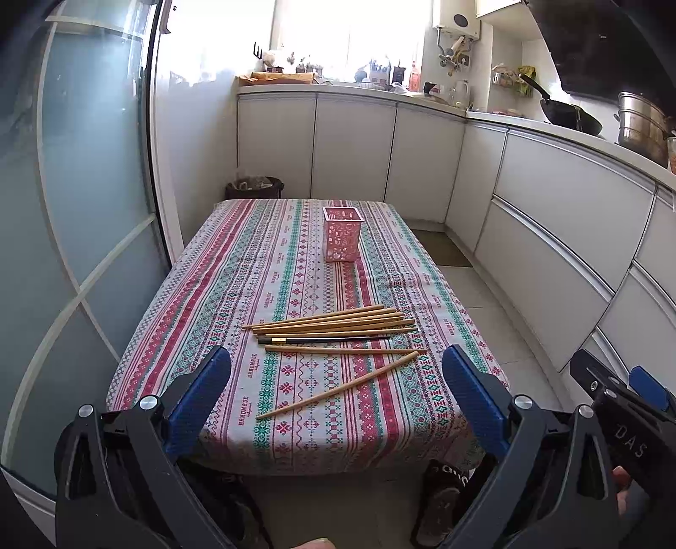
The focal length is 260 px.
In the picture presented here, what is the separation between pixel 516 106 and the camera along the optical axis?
117.7cm

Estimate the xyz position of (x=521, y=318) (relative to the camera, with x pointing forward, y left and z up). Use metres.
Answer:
(0.819, -0.715, -0.164)

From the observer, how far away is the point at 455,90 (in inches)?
52.49

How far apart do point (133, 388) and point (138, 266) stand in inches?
9.19

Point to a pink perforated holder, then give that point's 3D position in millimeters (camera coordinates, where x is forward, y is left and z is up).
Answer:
(341, 233), at (525, -7, 86)

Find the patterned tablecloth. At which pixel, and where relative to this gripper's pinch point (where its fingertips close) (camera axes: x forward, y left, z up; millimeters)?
(237, 295), offset (311, 180, -1)

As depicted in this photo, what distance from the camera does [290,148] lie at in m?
1.187

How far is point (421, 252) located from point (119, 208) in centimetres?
66.3

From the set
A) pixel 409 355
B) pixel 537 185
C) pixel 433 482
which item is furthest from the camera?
pixel 537 185

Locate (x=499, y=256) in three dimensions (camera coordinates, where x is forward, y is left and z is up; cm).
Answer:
(95.7, -68.9, 8.3)

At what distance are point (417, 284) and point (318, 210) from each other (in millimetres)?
416

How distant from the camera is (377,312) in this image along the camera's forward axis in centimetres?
43.1

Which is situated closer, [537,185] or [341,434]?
[341,434]

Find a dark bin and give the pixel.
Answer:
[254,186]

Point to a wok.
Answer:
[570, 113]

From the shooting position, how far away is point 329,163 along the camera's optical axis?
1248mm

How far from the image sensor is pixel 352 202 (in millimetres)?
878

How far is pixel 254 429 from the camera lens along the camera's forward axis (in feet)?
0.808

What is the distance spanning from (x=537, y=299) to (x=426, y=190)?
0.872 m

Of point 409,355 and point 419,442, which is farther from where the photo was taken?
point 409,355

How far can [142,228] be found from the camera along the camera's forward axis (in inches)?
14.78

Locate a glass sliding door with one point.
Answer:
(85, 190)
